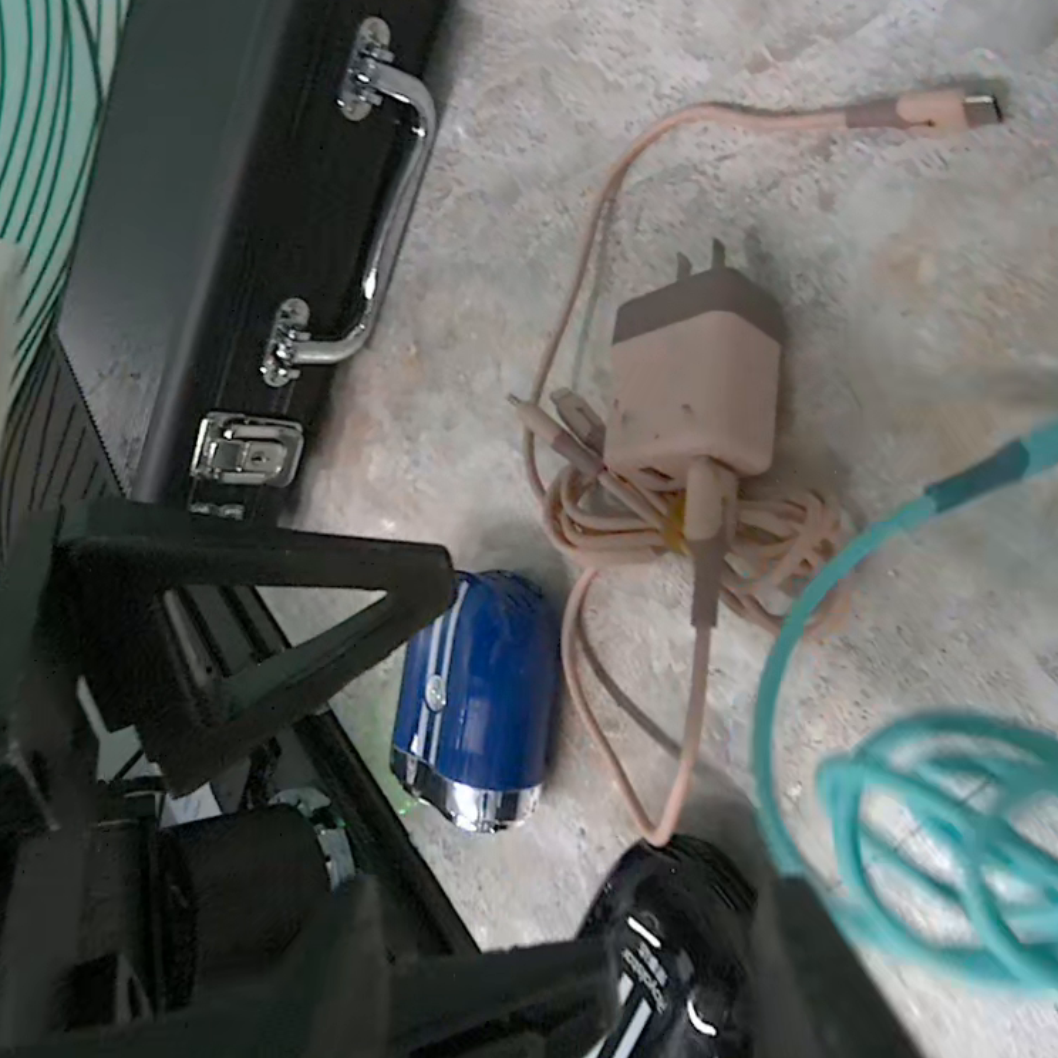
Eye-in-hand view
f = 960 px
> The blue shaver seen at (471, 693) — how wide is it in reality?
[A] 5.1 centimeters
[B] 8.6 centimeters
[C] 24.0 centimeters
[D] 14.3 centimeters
A
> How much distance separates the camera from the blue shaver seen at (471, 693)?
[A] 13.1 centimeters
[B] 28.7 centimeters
B
